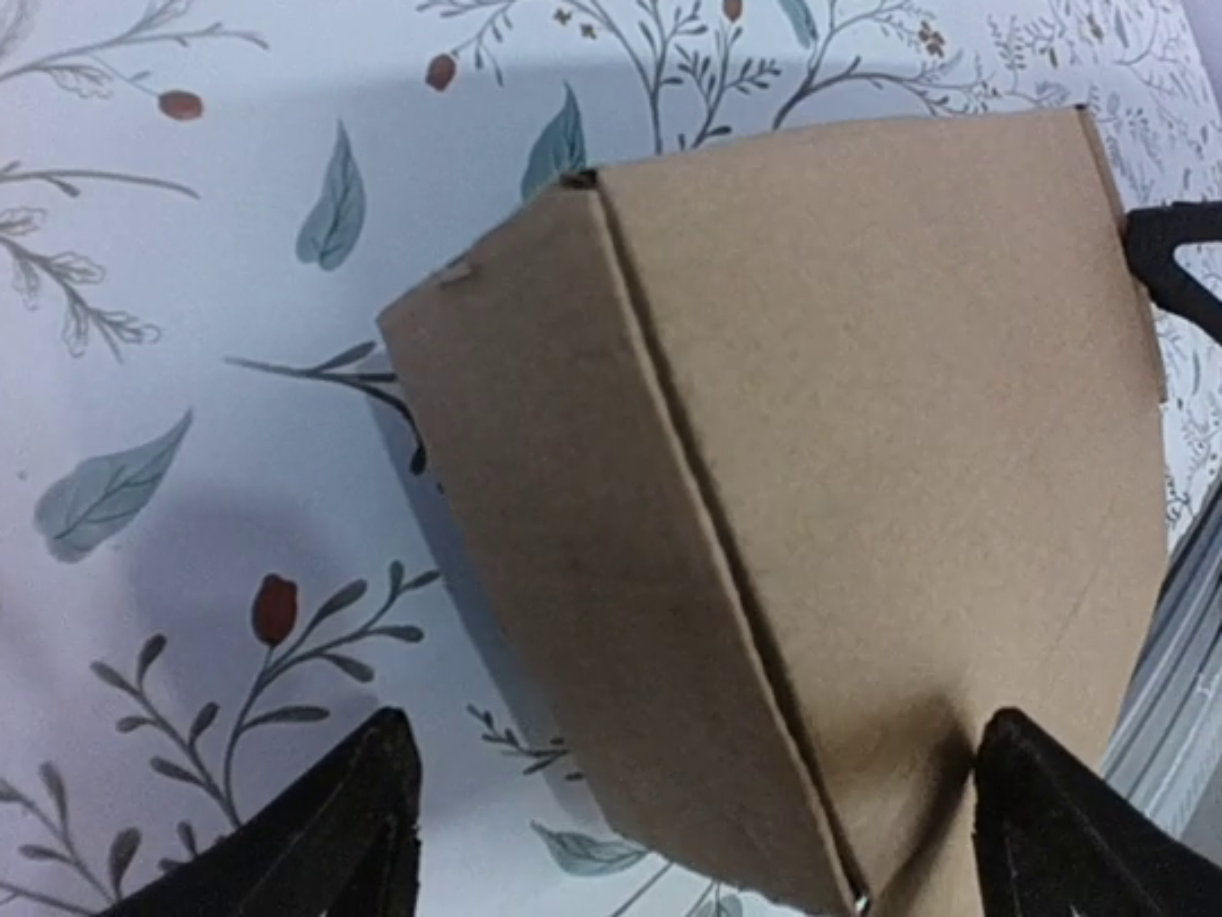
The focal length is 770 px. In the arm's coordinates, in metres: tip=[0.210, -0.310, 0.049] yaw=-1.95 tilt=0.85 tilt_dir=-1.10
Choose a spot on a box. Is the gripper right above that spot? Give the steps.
Box: pixel (790, 417)
Going straight down, the gripper lands at: (699, 762)
Offset right in the picture ≈ -0.005 m (measured parallel to the ground, though from here the point appears right of the landing spot)
Offset up in the picture ≈ 0.044 m
Picture right, in the arm's axes = (cos(yaw), sin(yaw)) = (cos(-1.95), sin(-1.95)) = (-0.370, -0.929)
Picture up, in the arm's axes = (-sin(yaw), cos(yaw)) = (0.929, -0.370)
Move = offset right × picture right + offset up × picture up = -0.005 × (-0.370, -0.929) + 0.044 × (0.929, -0.370) = (0.043, -0.012) m
Target = tip + move = (0.210, -0.310) + (0.043, -0.012) = (0.253, -0.322) m
Distance to move = √(0.043² + (-0.012)²) = 0.045 m
Lined up (within 0.02 m)? 0.045 ≥ 0.02, so no
